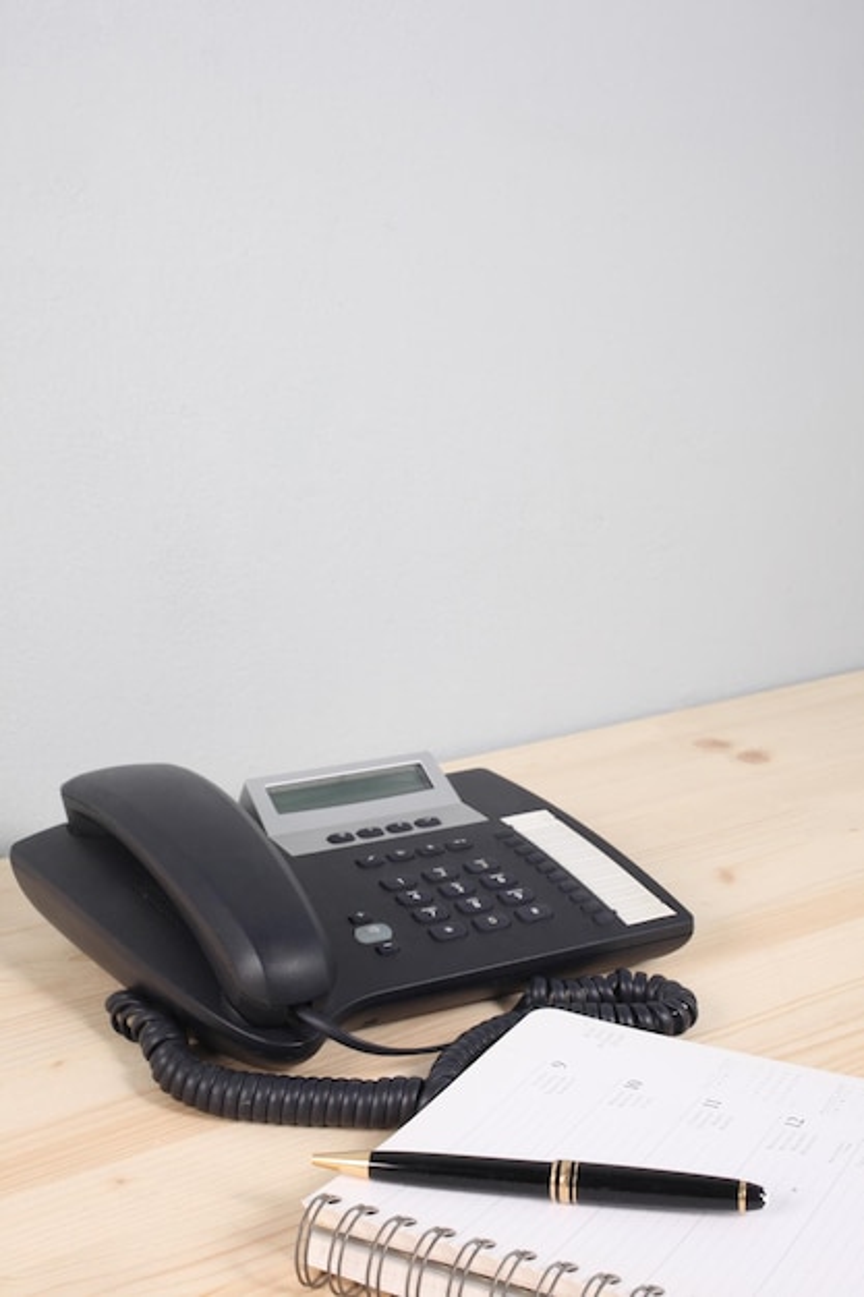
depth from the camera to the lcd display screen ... 98 cm
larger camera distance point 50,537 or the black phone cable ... point 50,537
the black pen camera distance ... 71 cm
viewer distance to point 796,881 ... 98 cm
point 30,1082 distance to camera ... 81 cm
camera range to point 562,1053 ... 80 cm
